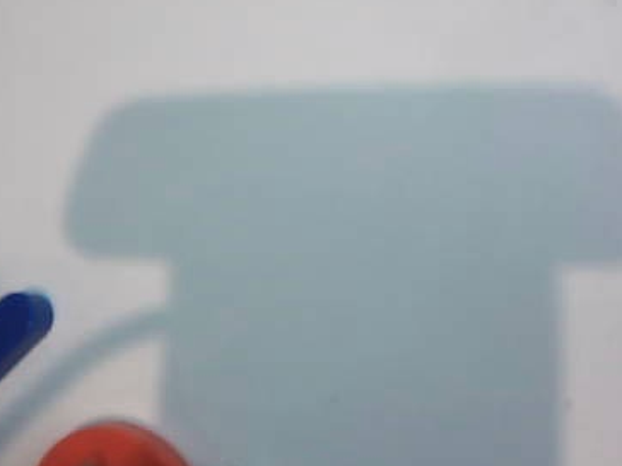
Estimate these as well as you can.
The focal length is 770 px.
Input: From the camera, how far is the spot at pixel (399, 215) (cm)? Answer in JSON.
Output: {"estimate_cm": 10.2}
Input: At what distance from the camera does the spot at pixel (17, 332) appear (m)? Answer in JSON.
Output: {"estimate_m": 0.098}
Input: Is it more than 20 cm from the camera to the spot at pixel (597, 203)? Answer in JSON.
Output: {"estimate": false}
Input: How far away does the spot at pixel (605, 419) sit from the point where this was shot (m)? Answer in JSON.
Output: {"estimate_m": 0.098}
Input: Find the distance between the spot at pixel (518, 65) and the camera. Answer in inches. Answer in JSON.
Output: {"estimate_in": 4.0}
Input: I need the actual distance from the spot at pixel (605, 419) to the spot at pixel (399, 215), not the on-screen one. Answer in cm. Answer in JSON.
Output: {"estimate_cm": 3.4}
